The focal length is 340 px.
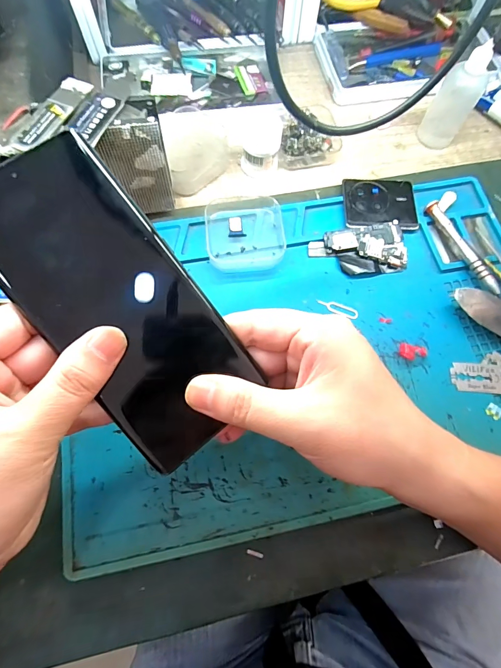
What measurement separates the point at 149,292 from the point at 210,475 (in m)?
0.132

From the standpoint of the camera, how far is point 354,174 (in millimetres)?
328

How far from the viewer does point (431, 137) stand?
0.335m

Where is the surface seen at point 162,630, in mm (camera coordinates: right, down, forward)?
(-52, 176, 205)

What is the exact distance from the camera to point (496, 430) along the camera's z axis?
0.810ft

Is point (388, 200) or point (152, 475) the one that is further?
point (388, 200)

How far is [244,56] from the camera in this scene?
1.225ft

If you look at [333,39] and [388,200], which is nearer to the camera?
[388,200]

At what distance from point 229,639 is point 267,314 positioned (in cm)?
40.9

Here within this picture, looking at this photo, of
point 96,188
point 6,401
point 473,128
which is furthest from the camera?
point 473,128

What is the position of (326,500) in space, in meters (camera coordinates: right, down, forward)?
(0.050, 0.111, 0.230)

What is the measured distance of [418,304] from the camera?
280mm

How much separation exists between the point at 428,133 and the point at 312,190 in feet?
0.434

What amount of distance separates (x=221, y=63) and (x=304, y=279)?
0.271 m

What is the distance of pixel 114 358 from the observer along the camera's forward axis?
16.1 centimetres

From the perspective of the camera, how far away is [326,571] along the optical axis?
0.708 feet

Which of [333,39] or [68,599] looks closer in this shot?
[68,599]

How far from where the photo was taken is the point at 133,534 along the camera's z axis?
219mm

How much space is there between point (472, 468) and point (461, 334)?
0.469ft

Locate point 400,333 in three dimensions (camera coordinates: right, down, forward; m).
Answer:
(0.118, 0.000, 0.270)

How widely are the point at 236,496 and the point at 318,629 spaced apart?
1.079 feet

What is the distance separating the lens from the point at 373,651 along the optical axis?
401 mm

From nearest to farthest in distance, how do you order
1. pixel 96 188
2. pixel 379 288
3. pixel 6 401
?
pixel 6 401, pixel 96 188, pixel 379 288
